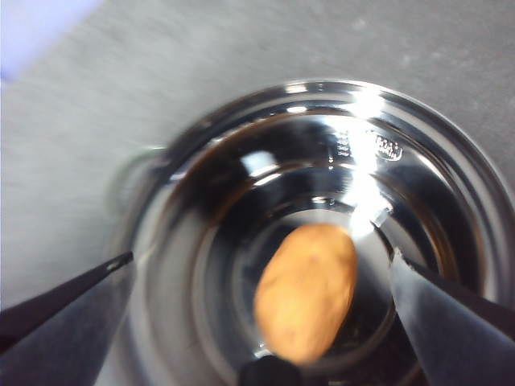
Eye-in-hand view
Q1. Is the steamer @ <451, 169> less than 6.1 centimeters from the gripper's fingertips? Return a boolean.
A1. False

Q2. What's the left-right, up-down, front-back correction to get the jaws on the orange-brown potato @ <307, 292>? (in cm) Reply in plain English.
A2. Along the gripper's own axes, the orange-brown potato @ <307, 292> is offset from the fingertips by 2.8 centimeters right, 6.8 centimeters down and 7.3 centimeters forward.

